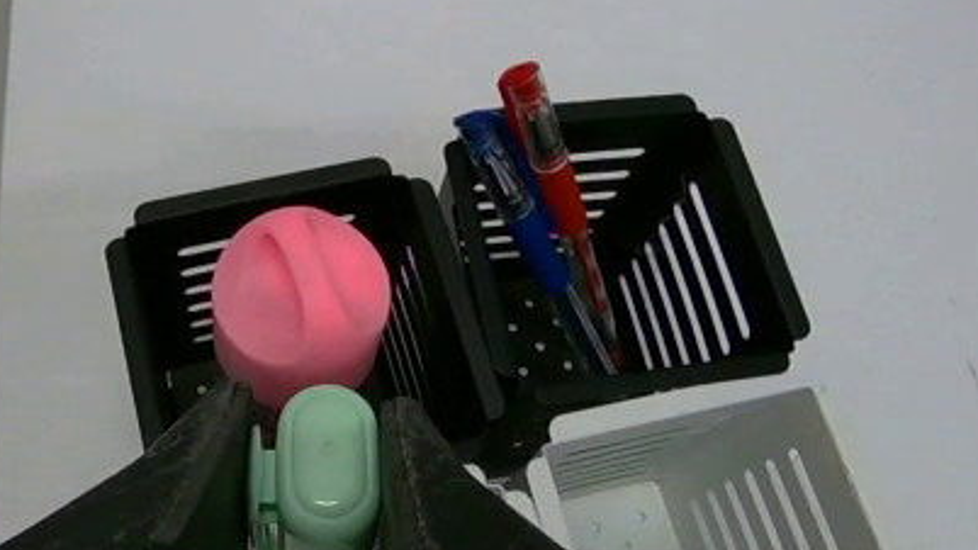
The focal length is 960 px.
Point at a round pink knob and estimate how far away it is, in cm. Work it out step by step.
Position in the image: (300, 302)
Opposite edges: (212, 307), (390, 307)
Apparent span = 390 - 212 = 178 px
Actual span ≈ 4.0 cm
Depth = focal length * actual span / apparent span = 960 * 4.0 / 178 = 21.6 cm
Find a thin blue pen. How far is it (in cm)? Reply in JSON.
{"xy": [519, 217], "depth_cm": 27.1}
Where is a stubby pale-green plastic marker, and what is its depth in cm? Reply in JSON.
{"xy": [324, 492], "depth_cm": 12.4}
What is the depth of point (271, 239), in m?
0.21
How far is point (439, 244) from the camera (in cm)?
24.6
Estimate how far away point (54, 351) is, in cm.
33.7
